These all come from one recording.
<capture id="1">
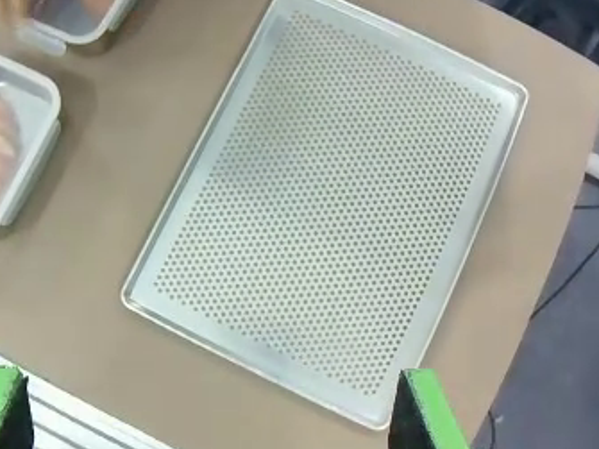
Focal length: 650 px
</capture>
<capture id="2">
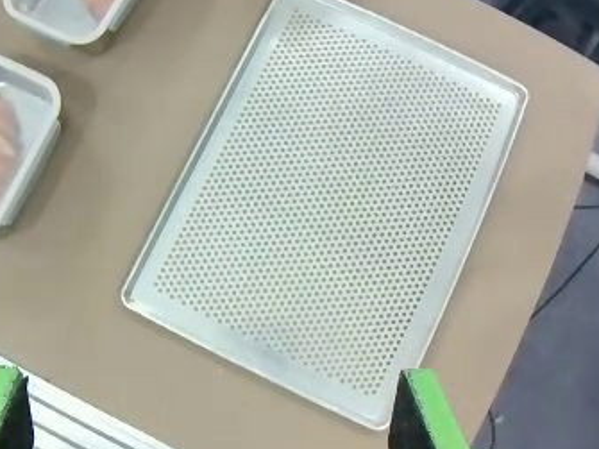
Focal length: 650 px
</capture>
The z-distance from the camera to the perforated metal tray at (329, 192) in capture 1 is 67 centimeters.
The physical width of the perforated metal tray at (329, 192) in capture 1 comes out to 31 centimeters.
